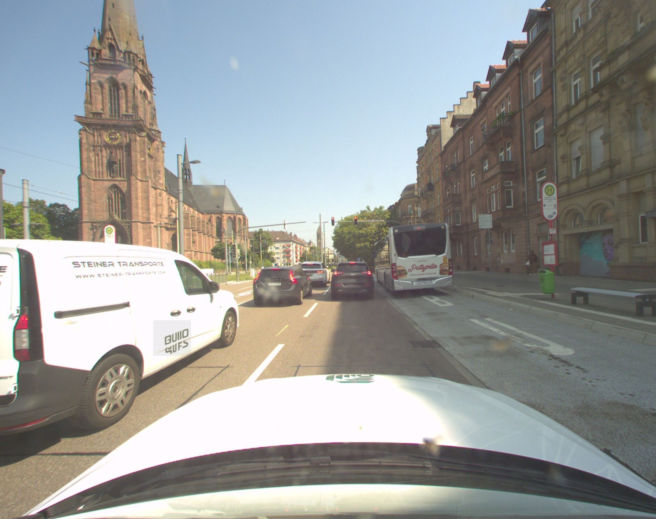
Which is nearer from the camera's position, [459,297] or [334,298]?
[459,297]

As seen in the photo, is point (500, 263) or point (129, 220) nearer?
point (500, 263)

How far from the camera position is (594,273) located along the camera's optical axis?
1614cm

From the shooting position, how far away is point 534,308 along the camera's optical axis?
7293mm

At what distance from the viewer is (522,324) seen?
6200mm

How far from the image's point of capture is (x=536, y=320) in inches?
254

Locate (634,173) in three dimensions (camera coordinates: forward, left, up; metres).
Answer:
(12.32, -13.65, 3.79)

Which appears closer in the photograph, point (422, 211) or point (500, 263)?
point (500, 263)

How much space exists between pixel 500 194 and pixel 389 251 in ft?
50.7

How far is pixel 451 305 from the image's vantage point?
9.55 meters

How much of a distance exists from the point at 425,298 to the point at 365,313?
3932 mm

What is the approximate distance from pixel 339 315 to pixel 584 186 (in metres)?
16.5

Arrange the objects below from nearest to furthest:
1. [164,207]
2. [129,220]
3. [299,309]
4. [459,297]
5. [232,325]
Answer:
[232,325] → [299,309] → [459,297] → [129,220] → [164,207]

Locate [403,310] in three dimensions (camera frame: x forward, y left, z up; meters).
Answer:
(9.31, -2.45, -1.61)

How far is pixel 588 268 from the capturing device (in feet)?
54.5

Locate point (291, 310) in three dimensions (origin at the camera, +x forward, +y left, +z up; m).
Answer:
(9.94, 1.17, -1.69)

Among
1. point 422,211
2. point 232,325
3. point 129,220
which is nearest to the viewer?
point 232,325

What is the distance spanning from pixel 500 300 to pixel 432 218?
122ft

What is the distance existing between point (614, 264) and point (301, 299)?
15089 mm

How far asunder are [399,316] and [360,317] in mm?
1113

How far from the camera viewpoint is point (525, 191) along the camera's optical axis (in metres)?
20.9

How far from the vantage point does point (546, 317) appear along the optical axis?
658cm

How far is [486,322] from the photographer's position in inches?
263
